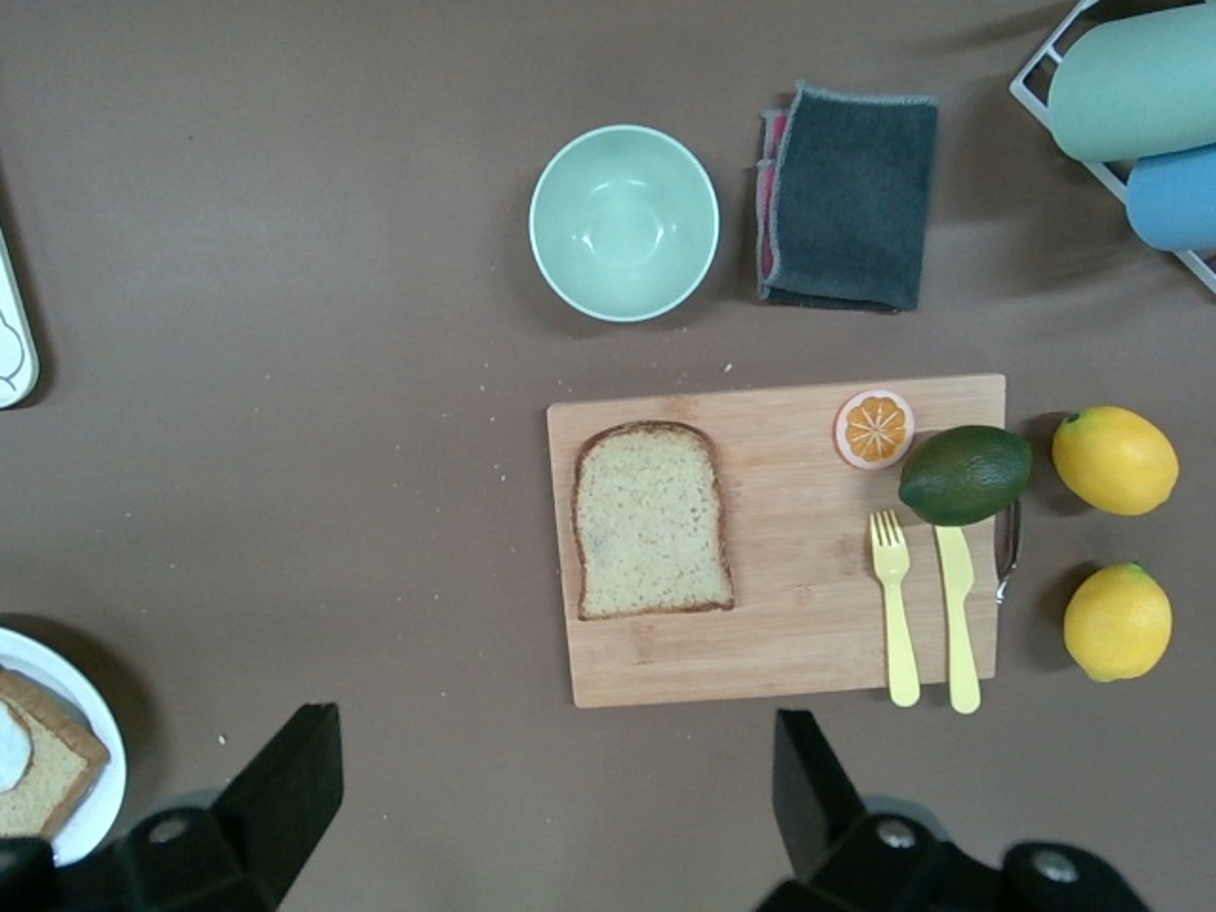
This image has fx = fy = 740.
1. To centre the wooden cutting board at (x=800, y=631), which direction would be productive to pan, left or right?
right
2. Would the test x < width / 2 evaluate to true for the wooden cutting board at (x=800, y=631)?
no
